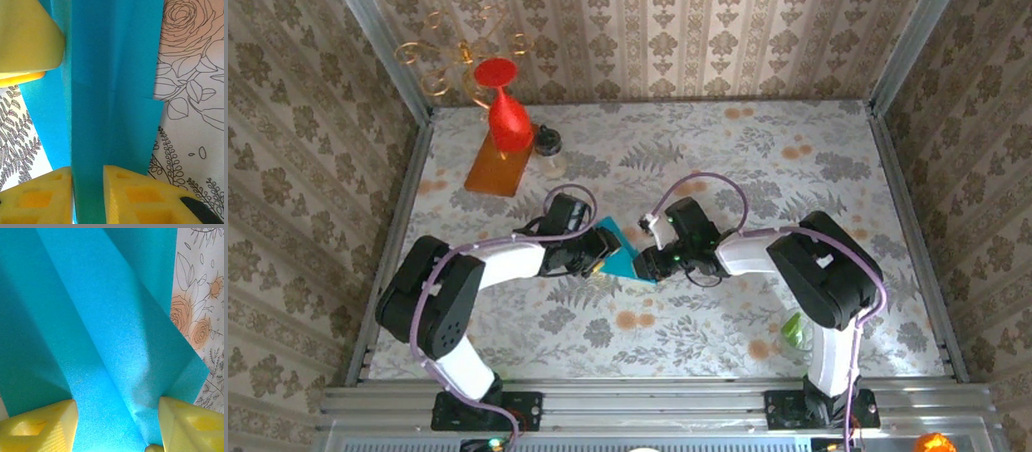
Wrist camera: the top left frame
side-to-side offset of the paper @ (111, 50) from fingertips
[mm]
10 mm right
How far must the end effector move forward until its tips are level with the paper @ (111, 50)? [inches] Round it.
1 in
